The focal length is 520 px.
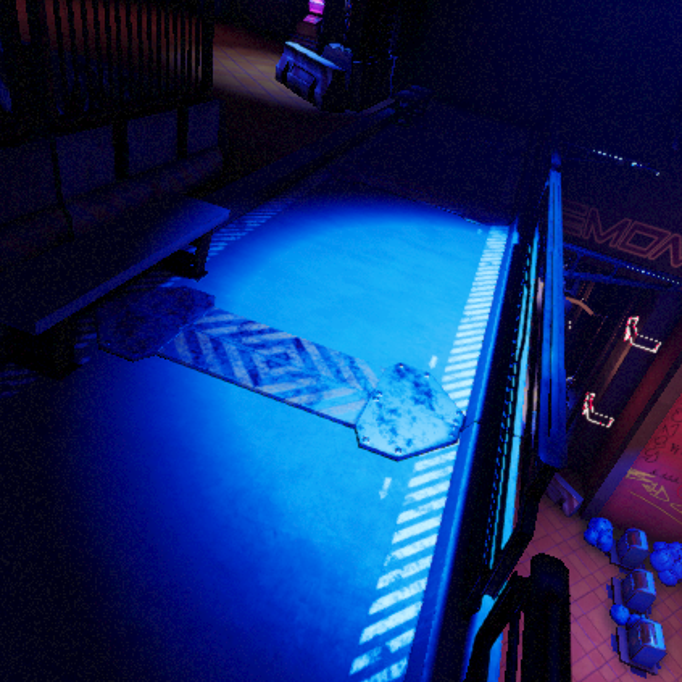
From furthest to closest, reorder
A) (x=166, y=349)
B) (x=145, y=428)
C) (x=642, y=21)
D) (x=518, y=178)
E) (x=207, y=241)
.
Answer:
(x=642, y=21) → (x=518, y=178) → (x=207, y=241) → (x=166, y=349) → (x=145, y=428)

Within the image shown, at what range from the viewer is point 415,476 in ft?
12.2

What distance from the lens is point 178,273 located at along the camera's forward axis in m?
5.24

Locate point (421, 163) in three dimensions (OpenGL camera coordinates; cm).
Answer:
(159, 346, -963)

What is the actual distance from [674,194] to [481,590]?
53.1 feet

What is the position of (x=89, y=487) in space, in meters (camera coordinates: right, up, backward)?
(-1.45, -0.84, -3.32)

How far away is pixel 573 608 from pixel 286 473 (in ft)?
56.6

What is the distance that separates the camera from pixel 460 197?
8420 millimetres

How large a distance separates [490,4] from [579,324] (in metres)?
18.0

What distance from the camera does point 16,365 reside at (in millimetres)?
4012

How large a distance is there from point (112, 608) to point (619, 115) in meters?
16.5

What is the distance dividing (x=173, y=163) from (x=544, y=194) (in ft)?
14.7

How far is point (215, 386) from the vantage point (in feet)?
13.5

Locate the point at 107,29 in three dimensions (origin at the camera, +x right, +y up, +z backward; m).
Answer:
(-2.08, 2.82, -4.75)

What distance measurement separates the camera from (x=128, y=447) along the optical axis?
141 inches

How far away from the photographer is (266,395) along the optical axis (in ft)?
13.5

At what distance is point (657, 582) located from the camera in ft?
58.4

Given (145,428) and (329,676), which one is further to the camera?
(145,428)

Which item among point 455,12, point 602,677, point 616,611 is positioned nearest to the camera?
point 455,12

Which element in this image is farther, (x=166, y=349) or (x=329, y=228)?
(x=329, y=228)

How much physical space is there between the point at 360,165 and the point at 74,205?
501 centimetres

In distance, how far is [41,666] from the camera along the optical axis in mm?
2606

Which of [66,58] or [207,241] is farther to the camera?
[66,58]
